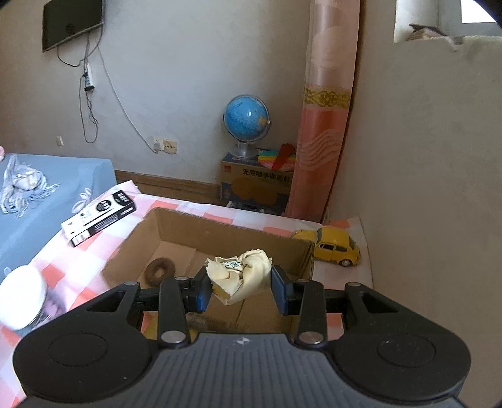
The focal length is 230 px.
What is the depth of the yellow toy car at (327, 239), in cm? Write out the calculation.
True size: about 5.1 cm
Edge pixels: (322, 259), (331, 227)
Size in pixels = sqrt((331 - 322)^2 + (259 - 227)^2) = 33 px
Depth = focal length * true size / size in pixels = 230 * 5.1 / 33 = 35.5 cm
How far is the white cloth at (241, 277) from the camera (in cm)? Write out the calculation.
True size: about 2.4 cm
Edge pixels: (237, 256), (245, 297)
Size in pixels = sqrt((245 - 237)^2 + (297 - 256)^2) = 42 px
Depth = focal length * true size / size in pixels = 230 * 2.4 / 42 = 13.1 cm
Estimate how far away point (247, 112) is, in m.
0.904
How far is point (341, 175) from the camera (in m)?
0.685
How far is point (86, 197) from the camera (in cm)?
73.7
